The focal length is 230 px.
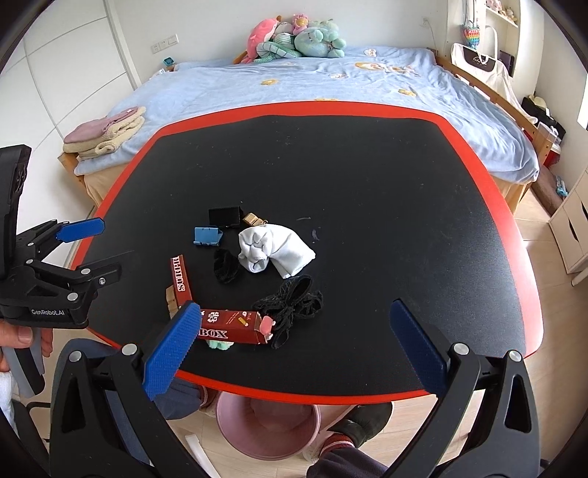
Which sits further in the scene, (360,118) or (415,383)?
(360,118)

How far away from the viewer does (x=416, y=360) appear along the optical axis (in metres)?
0.07

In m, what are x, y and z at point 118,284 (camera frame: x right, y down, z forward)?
(-0.233, 0.062, 0.229)

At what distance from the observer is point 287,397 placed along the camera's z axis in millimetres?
153

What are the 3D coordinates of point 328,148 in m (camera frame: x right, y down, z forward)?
(0.053, -0.137, 0.323)

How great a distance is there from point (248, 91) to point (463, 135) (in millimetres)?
730

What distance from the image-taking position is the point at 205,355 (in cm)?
17.8

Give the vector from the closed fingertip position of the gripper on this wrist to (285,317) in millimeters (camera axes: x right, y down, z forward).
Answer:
(-7, 25, 38)

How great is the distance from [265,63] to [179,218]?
115.2cm

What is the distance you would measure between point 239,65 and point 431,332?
57.98 inches

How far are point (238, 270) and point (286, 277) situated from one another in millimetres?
49

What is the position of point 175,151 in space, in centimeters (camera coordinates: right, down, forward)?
(-23.9, -17.5, 38.7)

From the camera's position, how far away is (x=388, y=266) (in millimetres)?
208

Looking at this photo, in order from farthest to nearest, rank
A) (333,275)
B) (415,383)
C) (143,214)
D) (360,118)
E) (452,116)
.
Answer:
(452,116), (360,118), (143,214), (333,275), (415,383)

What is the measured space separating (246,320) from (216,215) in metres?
0.14

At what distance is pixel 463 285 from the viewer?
0.597 feet

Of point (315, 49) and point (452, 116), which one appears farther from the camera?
point (315, 49)

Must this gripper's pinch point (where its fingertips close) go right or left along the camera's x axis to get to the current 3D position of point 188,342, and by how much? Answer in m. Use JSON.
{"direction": "left", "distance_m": 0.051}

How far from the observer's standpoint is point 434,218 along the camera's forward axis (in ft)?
0.76

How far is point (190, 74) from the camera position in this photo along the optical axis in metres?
0.93

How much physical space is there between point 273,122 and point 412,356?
0.42 m

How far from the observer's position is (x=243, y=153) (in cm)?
34.2

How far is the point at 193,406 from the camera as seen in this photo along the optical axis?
1.083 feet

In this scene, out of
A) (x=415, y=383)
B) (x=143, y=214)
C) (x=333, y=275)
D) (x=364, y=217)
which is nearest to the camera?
(x=415, y=383)

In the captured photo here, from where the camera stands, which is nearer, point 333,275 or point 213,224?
point 333,275

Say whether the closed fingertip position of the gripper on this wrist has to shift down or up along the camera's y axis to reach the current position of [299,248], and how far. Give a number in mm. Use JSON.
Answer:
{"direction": "up", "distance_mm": 27}

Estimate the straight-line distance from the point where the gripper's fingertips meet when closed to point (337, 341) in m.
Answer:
0.08
